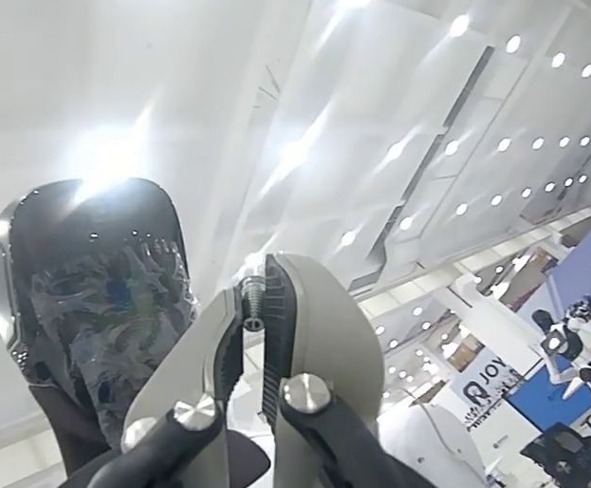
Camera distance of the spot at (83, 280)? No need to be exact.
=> 0.3 metres
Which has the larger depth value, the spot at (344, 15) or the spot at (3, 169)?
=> the spot at (344, 15)
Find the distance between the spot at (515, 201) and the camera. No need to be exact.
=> 8.1 metres
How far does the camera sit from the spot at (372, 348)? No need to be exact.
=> 0.1 metres
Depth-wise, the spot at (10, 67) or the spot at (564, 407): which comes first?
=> the spot at (10, 67)
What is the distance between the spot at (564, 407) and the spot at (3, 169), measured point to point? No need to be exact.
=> 5.4 metres
